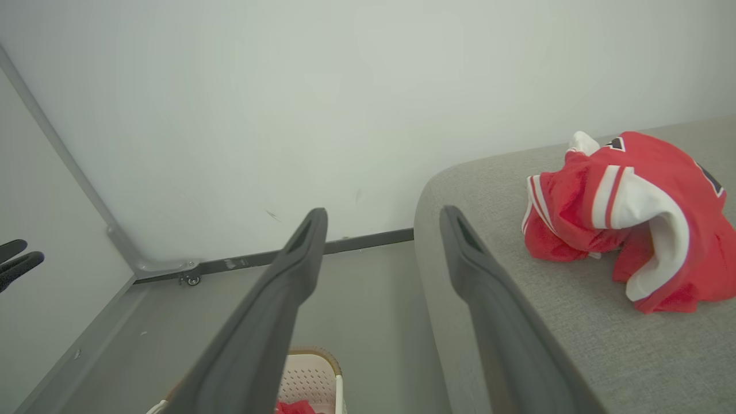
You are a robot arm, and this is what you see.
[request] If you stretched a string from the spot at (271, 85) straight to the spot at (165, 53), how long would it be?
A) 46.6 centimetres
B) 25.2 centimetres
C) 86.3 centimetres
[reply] B)
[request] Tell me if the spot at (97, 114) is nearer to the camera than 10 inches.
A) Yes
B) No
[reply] B)
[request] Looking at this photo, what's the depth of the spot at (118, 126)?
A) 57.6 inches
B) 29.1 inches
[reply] B)
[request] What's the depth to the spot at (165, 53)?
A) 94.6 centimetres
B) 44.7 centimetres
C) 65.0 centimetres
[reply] C)
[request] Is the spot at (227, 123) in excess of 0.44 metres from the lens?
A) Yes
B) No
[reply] A)
